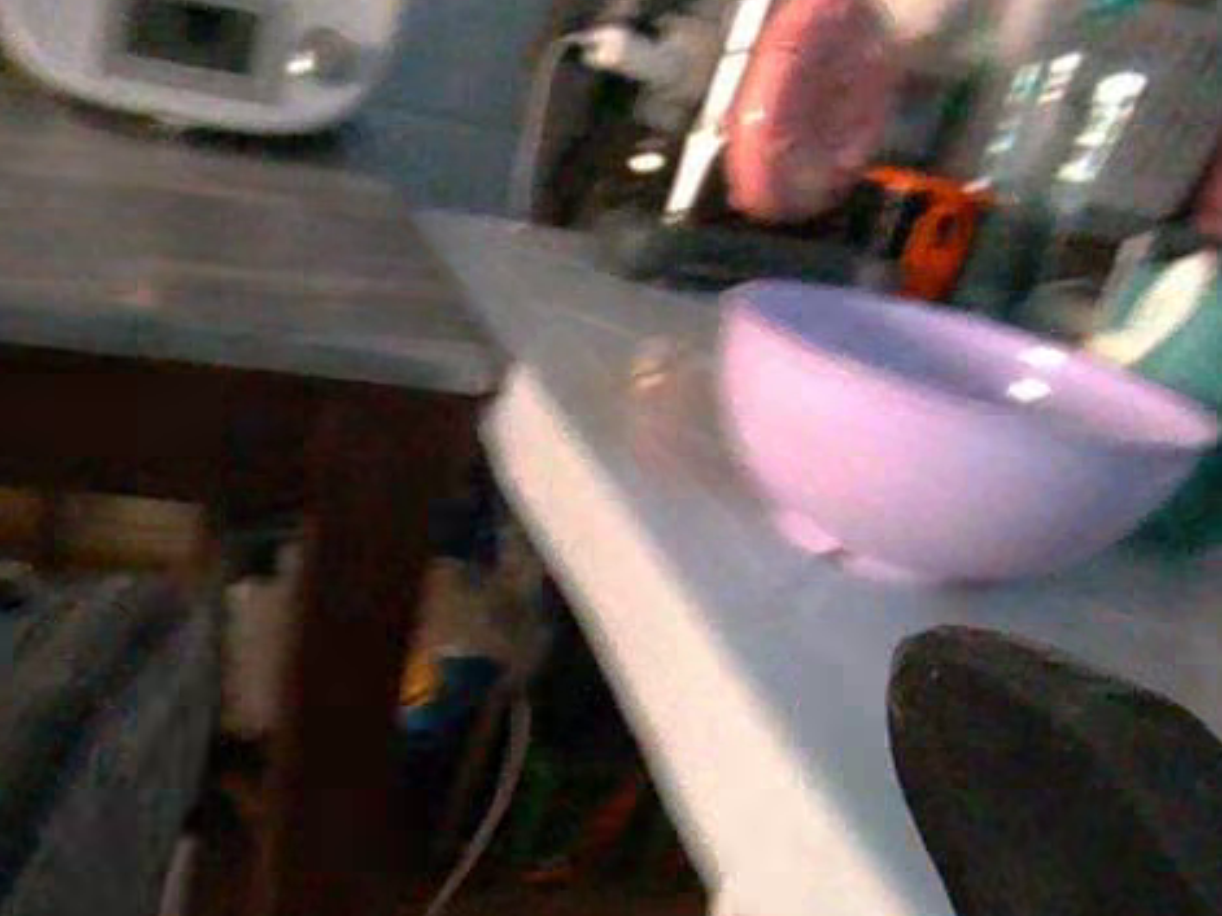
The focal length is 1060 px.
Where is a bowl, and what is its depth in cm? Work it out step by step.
Location: (950, 426)
Endpoints: (720, 404), (1170, 494)
Size in pixels = √((1170 - 720)² + (494 - 404)²) = 459 px
Real size ≈ 12.3 cm
Distance = focal length · real size / size in pixels = 1060 · 12.3 / 459 = 28.4 cm
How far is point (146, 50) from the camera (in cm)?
67.8
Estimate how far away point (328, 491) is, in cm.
46.3
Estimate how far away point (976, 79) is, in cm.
75.0
